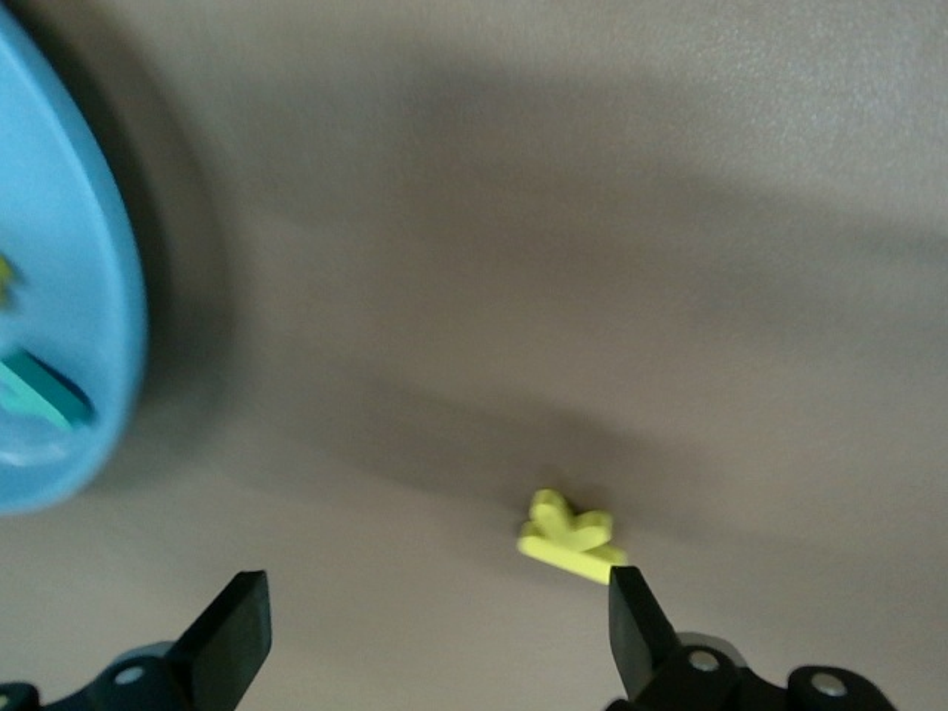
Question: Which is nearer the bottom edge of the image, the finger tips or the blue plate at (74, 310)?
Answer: the finger tips

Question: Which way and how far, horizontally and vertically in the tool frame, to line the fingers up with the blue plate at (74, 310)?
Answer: left 0.124 metres, up 0.077 metres

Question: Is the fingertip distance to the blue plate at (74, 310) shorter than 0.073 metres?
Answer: no

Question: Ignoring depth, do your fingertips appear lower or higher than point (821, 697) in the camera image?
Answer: higher

